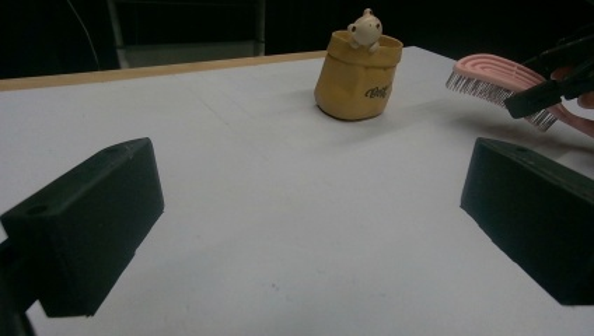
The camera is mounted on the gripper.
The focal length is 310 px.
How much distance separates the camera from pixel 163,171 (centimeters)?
22.6 centimeters
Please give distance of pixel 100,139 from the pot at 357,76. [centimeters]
23.8 centimeters
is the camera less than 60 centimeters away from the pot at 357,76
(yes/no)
yes
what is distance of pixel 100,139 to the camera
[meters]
0.251 meters
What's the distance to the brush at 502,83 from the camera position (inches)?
12.3 inches
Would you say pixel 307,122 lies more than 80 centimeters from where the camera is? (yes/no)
no
